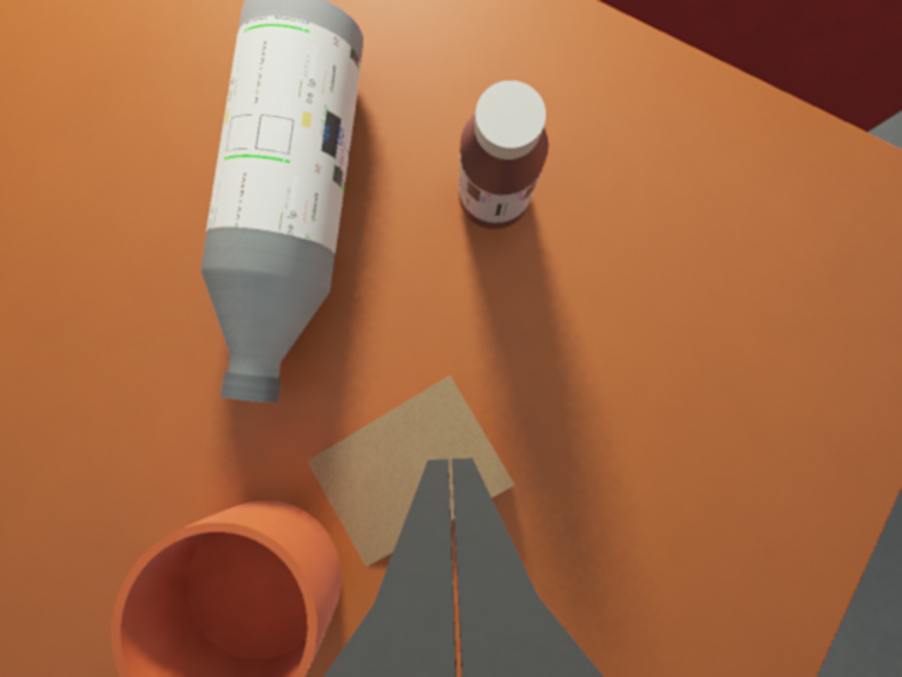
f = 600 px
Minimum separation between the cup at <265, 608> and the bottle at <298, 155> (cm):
5.5 cm
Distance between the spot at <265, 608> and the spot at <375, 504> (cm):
8.2 cm
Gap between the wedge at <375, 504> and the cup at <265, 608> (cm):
1.0 cm
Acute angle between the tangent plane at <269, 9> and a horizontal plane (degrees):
15°
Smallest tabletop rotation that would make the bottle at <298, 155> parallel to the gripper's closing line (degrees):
81°
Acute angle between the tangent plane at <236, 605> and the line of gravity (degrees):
90°
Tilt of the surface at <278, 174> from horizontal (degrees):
15°
